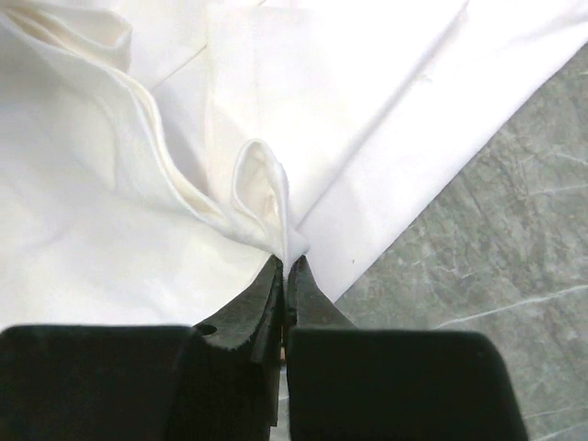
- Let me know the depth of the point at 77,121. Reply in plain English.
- Maybe 6.7 in.
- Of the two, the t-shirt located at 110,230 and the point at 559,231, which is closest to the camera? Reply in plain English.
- That would be the t-shirt located at 110,230.
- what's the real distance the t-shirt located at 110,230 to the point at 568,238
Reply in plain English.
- Somewhere around 11.7 in.
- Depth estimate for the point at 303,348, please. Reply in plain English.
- Estimated at 1.3 in.
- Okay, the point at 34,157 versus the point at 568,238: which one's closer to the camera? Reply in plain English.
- The point at 34,157 is closer to the camera.
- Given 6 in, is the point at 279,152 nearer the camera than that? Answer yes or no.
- No
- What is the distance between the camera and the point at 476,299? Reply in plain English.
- Looks like 9.9 in.
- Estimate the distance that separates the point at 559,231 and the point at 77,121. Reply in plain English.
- Roughly 11.9 in.
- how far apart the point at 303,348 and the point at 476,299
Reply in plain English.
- 10.0 in
